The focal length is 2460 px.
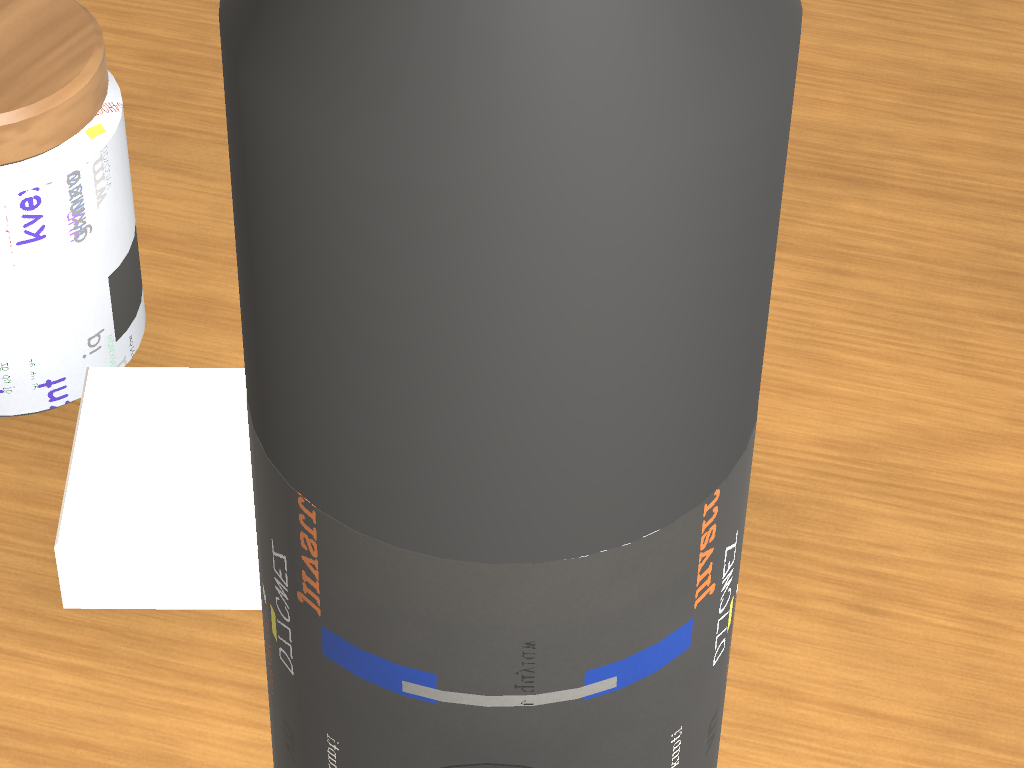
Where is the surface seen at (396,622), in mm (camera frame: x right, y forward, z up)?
(-19, 406, -39)

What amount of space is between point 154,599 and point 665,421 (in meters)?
0.239

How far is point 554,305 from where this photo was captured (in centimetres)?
35.6

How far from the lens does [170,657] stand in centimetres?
58.1

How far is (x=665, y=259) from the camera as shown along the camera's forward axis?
1.175ft

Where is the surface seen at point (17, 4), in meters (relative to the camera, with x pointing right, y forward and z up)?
(-0.123, 0.611, 0.094)

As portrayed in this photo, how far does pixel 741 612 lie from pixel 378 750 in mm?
182

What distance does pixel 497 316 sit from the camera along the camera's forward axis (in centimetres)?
35.7

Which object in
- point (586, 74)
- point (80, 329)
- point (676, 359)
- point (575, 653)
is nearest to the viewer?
point (586, 74)

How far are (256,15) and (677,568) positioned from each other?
11.8 cm

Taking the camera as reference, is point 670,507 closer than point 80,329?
Yes

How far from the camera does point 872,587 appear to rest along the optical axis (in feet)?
1.974

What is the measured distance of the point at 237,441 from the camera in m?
0.603

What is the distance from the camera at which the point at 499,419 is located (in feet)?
1.216

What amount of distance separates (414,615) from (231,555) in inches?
7.19

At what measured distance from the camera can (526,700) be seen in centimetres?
41.4

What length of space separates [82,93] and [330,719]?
0.702ft

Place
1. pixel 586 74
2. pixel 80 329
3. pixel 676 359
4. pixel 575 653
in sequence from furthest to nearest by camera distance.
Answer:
pixel 80 329
pixel 575 653
pixel 676 359
pixel 586 74

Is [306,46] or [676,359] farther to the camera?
[676,359]

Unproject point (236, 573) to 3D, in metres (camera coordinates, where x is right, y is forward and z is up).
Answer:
(-0.065, 0.583, -0.045)

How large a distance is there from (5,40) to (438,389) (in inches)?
10.67

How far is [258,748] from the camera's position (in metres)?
0.561
